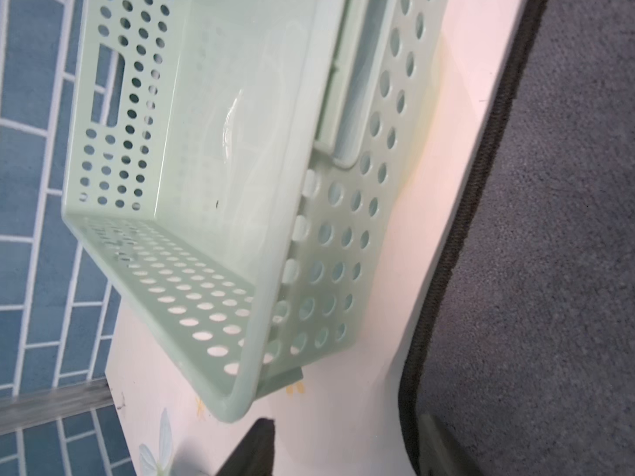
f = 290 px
The distance from the green perforated basket at (218,155) to the spot at pixel (546,37) is 23.6 cm.
The distance from the spot at pixel (584,270) to the spot at pixel (308,61) is 11.5 cm.
The distance from the spot at pixel (387,442) to the spot at pixel (446,461) is 9.2 cm.
The distance from the spot at pixel (50,279) to the spot at pixel (74,474) is 24.7 cm.
